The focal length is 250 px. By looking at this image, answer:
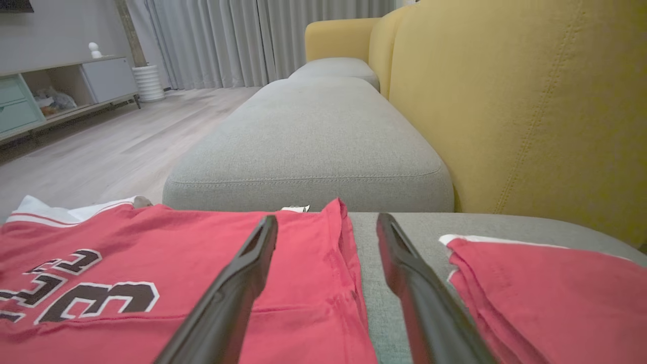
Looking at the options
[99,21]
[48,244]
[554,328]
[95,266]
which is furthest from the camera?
[99,21]

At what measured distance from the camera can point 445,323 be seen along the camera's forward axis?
6.1 cm

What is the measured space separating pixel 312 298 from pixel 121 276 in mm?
150

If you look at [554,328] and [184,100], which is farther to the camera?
[184,100]

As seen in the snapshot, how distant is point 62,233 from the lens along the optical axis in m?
0.249

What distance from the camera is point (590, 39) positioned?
0.248 meters

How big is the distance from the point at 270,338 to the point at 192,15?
12.885 feet

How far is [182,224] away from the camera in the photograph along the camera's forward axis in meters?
0.256

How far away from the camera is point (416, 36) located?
31.31 inches

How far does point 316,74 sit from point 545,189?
4.659ft

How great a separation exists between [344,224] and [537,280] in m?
0.154

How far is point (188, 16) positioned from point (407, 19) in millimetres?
3140

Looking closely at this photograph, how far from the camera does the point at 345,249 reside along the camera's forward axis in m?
0.219

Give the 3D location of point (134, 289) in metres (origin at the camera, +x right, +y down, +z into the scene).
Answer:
(-0.136, 0.063, 0.175)

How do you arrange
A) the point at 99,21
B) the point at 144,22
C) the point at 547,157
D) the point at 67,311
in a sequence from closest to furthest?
the point at 67,311, the point at 547,157, the point at 99,21, the point at 144,22

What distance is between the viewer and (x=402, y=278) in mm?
79

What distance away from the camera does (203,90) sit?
3212 mm

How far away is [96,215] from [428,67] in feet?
2.504

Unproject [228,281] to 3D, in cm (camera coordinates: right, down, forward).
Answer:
(-2.8, 2.3, 7.3)

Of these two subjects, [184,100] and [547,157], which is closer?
[547,157]

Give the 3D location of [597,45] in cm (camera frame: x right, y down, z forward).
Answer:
(29.5, -16.9, 24.8)

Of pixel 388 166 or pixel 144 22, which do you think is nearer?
pixel 388 166

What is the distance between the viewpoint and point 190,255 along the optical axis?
21.1 centimetres
